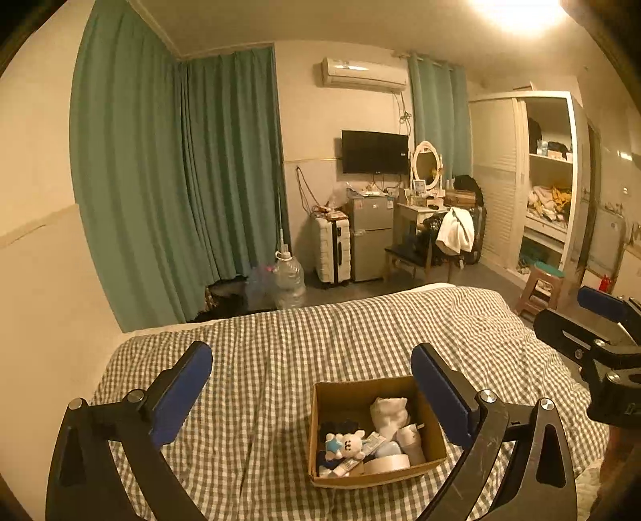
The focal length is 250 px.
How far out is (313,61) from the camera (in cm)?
175.7

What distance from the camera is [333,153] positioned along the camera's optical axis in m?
2.186

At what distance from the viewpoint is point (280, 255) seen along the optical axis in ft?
6.395

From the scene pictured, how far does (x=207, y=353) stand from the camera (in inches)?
4.15

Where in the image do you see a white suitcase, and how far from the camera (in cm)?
(331,251), 211.2 cm

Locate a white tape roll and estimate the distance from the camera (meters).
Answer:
(387, 464), 0.291 meters

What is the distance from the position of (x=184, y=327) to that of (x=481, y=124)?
3.337 m

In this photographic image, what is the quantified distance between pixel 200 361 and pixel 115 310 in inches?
42.40

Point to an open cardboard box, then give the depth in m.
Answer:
(343, 393), 0.429 m

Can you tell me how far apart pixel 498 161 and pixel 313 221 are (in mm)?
2213

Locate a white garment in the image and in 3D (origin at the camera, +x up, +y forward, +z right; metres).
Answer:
(455, 231), at (0.274, 1.350, 0.913)

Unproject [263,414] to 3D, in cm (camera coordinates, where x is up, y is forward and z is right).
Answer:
(-30.2, 46.4, -10.2)

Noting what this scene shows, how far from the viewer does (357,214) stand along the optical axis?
6.781 feet

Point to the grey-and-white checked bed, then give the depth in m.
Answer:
(361, 333), 0.667 m

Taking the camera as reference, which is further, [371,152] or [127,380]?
[371,152]

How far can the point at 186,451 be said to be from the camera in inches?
14.54

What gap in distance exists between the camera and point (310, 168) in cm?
221.1

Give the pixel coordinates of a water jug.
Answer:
(289, 277)

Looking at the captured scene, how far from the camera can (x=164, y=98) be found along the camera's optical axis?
1.331 meters

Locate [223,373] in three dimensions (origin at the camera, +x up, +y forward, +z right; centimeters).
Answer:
(-25.6, 57.5, -22.6)

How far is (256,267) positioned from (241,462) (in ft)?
7.141

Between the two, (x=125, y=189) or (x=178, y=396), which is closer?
(x=178, y=396)
